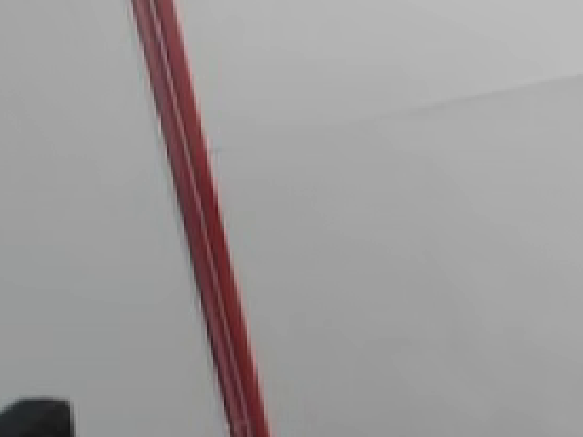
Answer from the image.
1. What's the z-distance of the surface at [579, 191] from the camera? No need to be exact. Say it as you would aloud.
twenty-eight centimetres
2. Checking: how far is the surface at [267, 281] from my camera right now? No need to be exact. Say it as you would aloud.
twenty-nine centimetres
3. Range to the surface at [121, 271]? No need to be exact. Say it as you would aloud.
twenty-nine centimetres
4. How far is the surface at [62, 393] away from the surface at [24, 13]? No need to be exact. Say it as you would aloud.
ten centimetres
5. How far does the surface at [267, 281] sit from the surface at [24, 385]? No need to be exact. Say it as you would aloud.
seven centimetres
